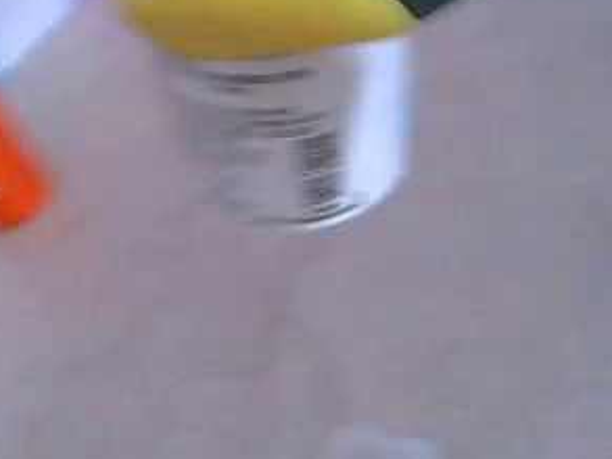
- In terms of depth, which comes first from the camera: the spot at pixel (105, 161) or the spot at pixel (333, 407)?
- The spot at pixel (333, 407)
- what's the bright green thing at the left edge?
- it's orange, not green
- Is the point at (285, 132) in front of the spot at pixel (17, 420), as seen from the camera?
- Yes
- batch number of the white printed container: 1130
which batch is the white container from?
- the white container is from batch 1130.
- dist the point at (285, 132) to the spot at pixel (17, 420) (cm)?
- 29.8 centimeters
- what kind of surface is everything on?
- it looks like a plain, pale pinkish-grey surface.
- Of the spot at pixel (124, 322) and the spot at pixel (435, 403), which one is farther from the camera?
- The spot at pixel (124, 322)
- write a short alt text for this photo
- a blurry close-up of a white container with dark printing, next to something yellow and something orange on a pale surface.
